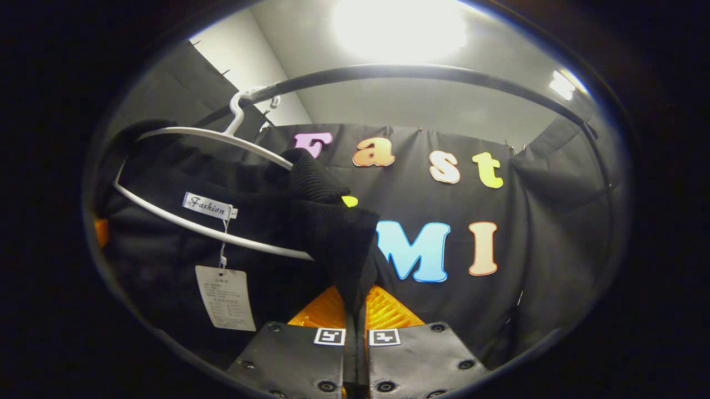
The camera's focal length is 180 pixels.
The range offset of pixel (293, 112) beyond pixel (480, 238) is 132.2 centimetres.
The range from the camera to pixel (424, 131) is 102.4 centimetres.
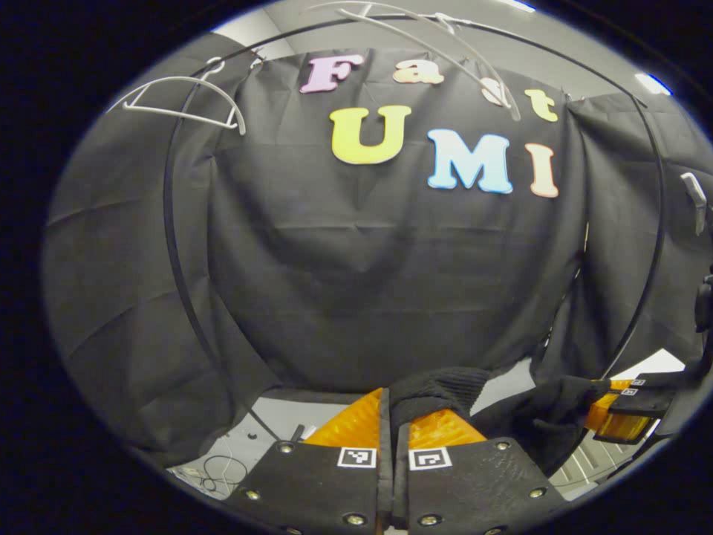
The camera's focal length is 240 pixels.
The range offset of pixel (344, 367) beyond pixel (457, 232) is 25.2 centimetres.
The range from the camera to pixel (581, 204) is 59.7 centimetres.
